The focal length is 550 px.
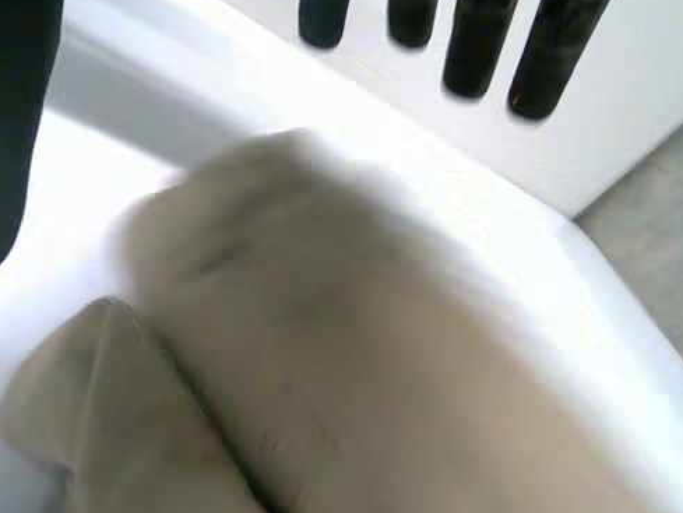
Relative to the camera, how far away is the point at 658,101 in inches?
30.04

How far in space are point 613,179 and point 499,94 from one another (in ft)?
0.850

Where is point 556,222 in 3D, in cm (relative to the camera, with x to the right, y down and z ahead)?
(30.2, -4.8, 79.3)

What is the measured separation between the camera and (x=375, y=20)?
24.40 inches

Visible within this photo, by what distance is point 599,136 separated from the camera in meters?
0.783

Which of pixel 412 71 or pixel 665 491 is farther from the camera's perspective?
pixel 412 71

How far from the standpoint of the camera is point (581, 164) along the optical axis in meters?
0.810

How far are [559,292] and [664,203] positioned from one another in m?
0.306

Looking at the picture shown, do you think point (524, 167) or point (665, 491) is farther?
point (524, 167)

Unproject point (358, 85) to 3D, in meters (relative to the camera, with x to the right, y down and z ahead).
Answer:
(0.020, -0.210, 0.671)

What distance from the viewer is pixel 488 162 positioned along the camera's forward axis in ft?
2.538

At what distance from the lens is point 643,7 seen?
66.4 cm

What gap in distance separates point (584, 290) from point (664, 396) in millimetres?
136

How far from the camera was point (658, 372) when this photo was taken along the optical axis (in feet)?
2.014

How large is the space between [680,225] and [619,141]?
0.140 m

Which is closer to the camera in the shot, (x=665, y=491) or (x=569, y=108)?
(x=665, y=491)

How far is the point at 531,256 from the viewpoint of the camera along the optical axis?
0.634m
